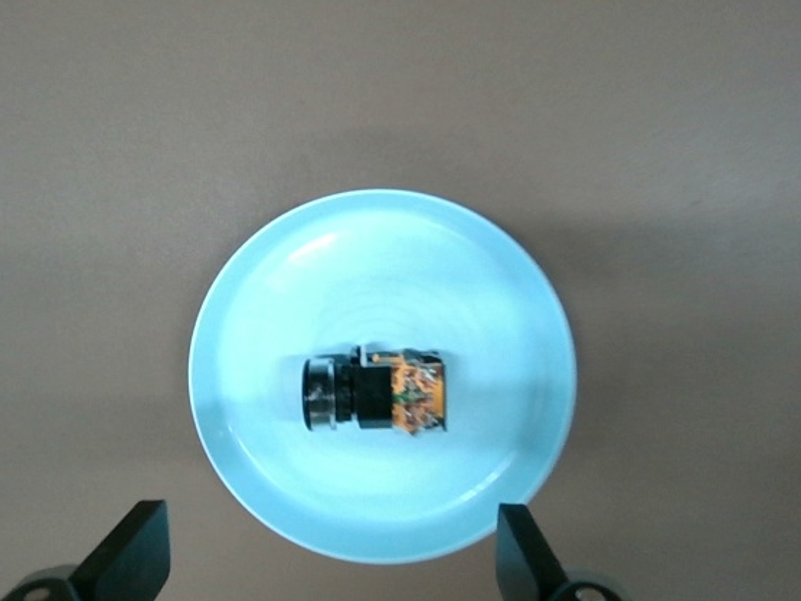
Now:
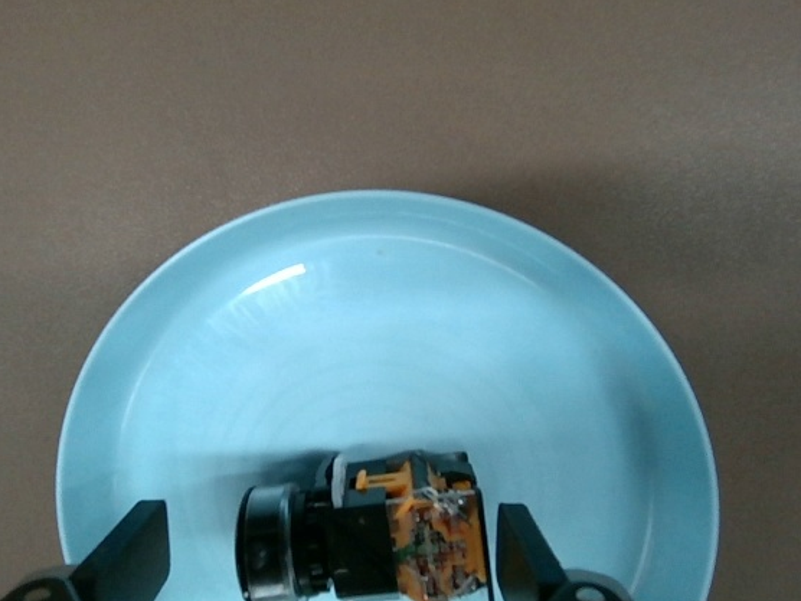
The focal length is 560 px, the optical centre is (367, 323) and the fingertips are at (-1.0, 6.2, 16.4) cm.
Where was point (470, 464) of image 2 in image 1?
[439, 356]
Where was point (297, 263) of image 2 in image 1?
[347, 229]
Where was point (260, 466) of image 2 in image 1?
[311, 350]
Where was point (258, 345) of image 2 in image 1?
[318, 276]
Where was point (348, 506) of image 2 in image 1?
[369, 366]
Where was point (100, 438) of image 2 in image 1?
[217, 326]
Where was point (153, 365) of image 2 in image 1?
[252, 282]
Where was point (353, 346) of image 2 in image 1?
[376, 282]
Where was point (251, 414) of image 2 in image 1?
[308, 317]
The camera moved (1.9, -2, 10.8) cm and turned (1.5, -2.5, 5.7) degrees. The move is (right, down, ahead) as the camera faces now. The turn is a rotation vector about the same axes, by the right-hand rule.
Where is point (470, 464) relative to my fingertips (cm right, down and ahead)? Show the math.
Same point in image 1: (439, 356)
Lens distortion: small
Without the rotation = (439, 356) rotated by (-1.5, 2.5, -5.7) degrees = (468, 362)
Disparity in y = 362 - 464 = -102 px
Pixels from centre = 362 - 323 = 39 px
Depth = (focal length · move down - pixels from centre · move ahead) / disparity = (560 · (-2) - 39 · 10.8) / (-102) = (-1120 - 421.2) / (-102) = -1541.2 / (-102) = 15.1 cm
Right of the camera = (x - centre x) · depth / focal length = (470 - 367) · 15.1 / 560 = 2.8 cm
Down from the camera = (y - centre y) · depth / focal length = (464 - 323) · 15.1 / 560 = 3.8 cm
From the fingertips = (right, down, depth) - fingertips = (2.8, 3.8, 15.1) - (-1.0, 6.2, 16.4) = (3.8, -2.4, -1.3) cm
Between the fingers? no
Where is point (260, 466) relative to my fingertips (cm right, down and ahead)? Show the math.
Same point in image 1: (311, 350)
Lens distortion: small
Without the rotation = (311, 350) rotated by (-1.5, 2.5, -5.7) degrees = (339, 369)
Disparity in y = 369 - 466 = -97 px
Pixels from centre = 369 - 323 = 46 px
Depth = (focal length · move down - pixels from centre · move ahead) / disparity = (560 · (-2) - 46 · 10.8) / (-97) = (-1120 - 496.8) / (-97) = -1616.8 / (-97) = 16.7 cm
Right of the camera = (x - centre x) · depth / focal length = (260 - 367) · 16.7 / 560 = -3.2 cm
Down from the camera = (y - centre y) · depth / focal length = (466 - 323) · 16.7 / 560 = 4.3 cm
From the fingertips = (right, down, depth) - fingertips = (-3.2, 4.3, 16.7) - (-1.0, 6.2, 16.4) = (-2.2, -1.9, 0.3) cm
Between the fingers? no
